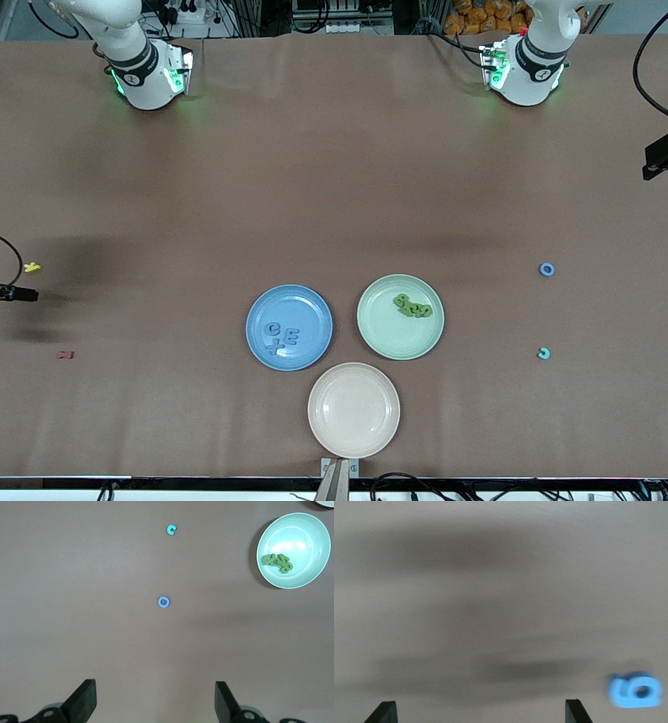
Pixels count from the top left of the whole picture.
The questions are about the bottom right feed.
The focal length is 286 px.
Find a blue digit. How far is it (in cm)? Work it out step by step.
Pixel: (636, 690)
Edges: (607, 689), (662, 689)
Size in the image = 662 − 607 = 55 px
Actual size ≈ 3.8 cm
Distance from the camera = focal length × actual size / size in the image = 286 × 3.8 / 55 = 19.8 cm
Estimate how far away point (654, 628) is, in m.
0.196
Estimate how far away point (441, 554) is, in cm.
17.8
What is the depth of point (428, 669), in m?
0.201
